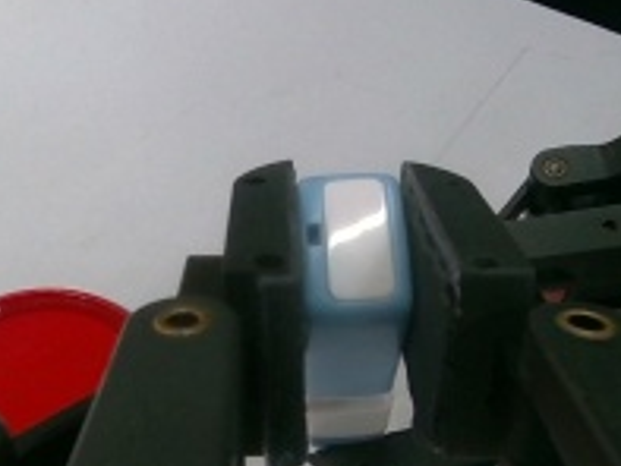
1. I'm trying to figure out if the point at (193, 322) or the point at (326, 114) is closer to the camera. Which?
The point at (193, 322).
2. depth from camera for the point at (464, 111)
35.5cm.
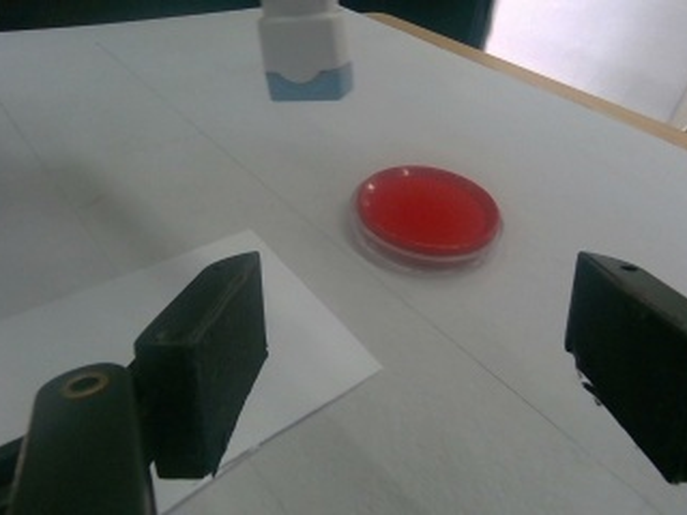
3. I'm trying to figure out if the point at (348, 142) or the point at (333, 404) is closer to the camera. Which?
The point at (333, 404).
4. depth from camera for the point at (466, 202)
24.8cm.
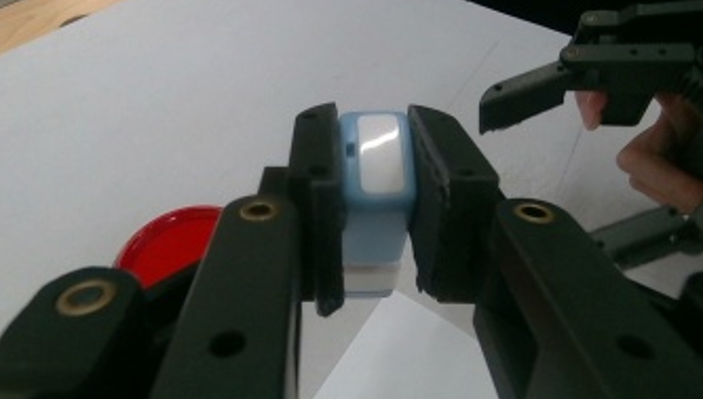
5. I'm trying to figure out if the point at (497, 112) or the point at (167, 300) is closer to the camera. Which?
The point at (167, 300).
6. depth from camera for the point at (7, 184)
24.9cm.
